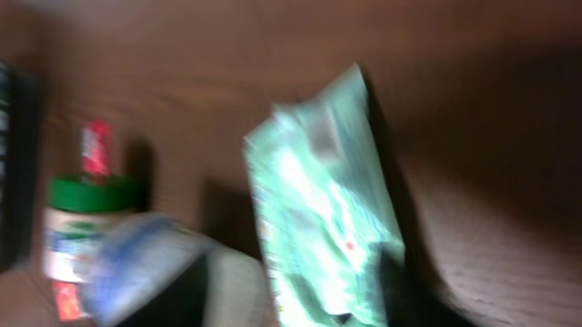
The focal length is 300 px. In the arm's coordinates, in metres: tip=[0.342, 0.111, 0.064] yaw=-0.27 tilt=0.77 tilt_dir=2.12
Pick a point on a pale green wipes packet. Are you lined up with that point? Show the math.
Pale green wipes packet: pixel (328, 226)
Spot straight below the gripper: (351, 243)
Gap right in the image ≈ -0.011 m
Gap up in the image ≈ 0.007 m
Image right, in the arm's axes = (cos(yaw), sin(yaw)) = (cos(-0.27), sin(-0.27)) = (0.964, -0.267)
Image up, in the arm's axes = (-sin(yaw), cos(yaw)) = (0.267, 0.964)
Move = gap right * image right + gap up * image up = -0.011 * (0.964, -0.267) + 0.007 * (0.267, 0.964) = (-0.009, 0.010) m
Goal = tip + move = (0.342, 0.111) + (-0.009, 0.010) = (0.333, 0.121) m
Distance to move = sqrt((-0.009)^2 + 0.010^2) = 0.013 m
Lined up (within 0.02 m)? 0.013 < 0.02, so yes
